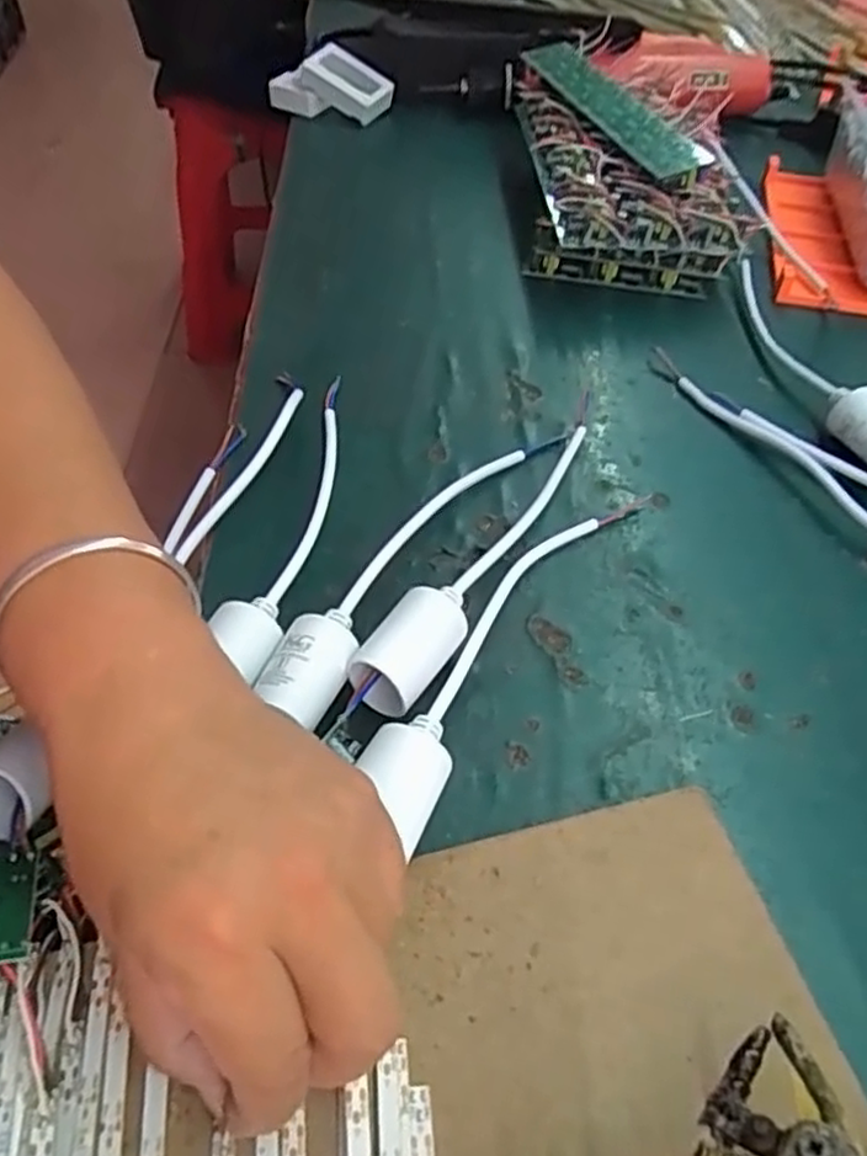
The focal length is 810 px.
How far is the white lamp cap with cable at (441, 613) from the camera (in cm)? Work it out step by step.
Opposite edges: (582, 424), (367, 706)
Actual span ≈ 14.9 cm
Span in the image = sqrt((582 - 367)^2 + (706 - 424)^2) = 355 px
Distance = focal length * actual span / span in the image = 810 * 14.9 / 355 = 34.0 cm
